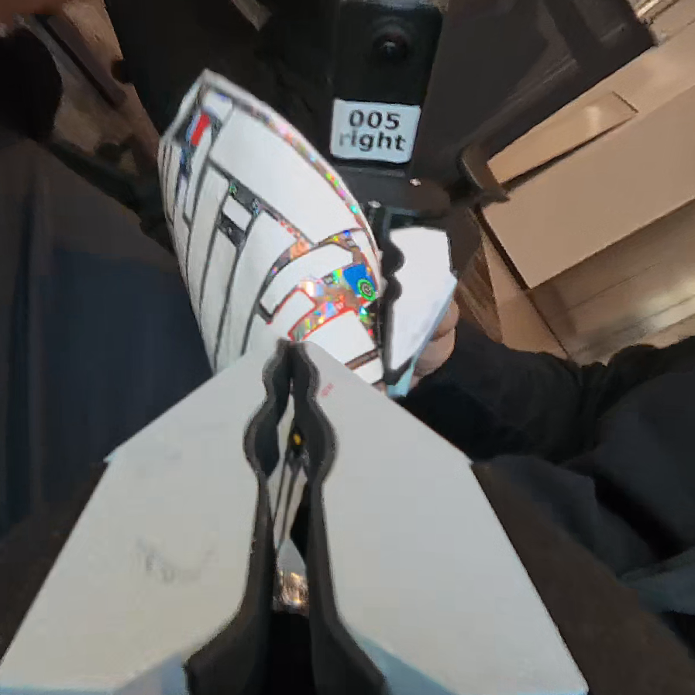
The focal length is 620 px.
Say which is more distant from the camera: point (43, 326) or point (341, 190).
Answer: point (43, 326)
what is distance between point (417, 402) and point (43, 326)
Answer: around 0.227 metres
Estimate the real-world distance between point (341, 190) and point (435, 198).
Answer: around 0.117 metres
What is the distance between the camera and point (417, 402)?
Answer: around 0.407 metres
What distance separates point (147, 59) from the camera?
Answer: around 0.867 metres
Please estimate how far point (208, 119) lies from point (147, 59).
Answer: around 0.781 metres
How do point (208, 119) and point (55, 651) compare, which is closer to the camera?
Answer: point (55, 651)
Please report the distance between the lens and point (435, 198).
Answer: around 0.299 metres
